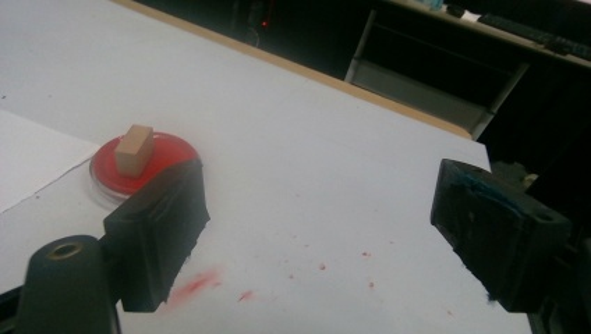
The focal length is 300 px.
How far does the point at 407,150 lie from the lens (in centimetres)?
38.0

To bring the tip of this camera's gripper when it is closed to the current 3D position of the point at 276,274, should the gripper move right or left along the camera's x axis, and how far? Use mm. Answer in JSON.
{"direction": "left", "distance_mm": 21}

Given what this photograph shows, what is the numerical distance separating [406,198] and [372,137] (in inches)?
4.23

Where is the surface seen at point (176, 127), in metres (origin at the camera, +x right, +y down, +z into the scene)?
(-0.119, -0.040, 0.304)

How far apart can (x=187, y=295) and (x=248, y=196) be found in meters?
0.09

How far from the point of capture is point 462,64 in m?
1.46

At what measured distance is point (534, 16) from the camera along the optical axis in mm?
1278

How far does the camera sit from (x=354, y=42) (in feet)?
5.36

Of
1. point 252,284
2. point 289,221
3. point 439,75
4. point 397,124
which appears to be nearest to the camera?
point 252,284

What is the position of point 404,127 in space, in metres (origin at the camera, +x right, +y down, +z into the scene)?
(0.157, -0.056, 0.432)

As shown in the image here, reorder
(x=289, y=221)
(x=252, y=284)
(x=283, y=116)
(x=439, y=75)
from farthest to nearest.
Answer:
1. (x=439, y=75)
2. (x=283, y=116)
3. (x=289, y=221)
4. (x=252, y=284)

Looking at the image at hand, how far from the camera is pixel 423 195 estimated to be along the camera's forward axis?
314 millimetres

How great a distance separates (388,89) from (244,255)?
1.63 m

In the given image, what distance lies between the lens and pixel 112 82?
34.0 centimetres

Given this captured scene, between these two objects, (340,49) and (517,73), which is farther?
(340,49)

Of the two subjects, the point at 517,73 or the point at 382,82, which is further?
the point at 382,82

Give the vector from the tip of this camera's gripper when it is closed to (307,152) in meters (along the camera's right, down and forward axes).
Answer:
(0.004, -0.022, 0.212)

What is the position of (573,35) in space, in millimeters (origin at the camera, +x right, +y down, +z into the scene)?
(1156, -546, 1253)

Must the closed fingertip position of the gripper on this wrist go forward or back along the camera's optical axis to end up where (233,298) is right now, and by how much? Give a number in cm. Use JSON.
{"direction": "forward", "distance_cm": 7.1}

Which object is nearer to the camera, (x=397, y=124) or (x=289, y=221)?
(x=289, y=221)

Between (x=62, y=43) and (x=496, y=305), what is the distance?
546 mm

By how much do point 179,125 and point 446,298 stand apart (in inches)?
11.05

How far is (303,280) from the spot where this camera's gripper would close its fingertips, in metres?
0.12

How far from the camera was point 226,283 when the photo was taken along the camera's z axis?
0.19 m

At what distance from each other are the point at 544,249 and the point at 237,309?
0.522ft

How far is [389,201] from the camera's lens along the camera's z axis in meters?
0.29

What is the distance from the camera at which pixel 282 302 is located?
0.619 feet
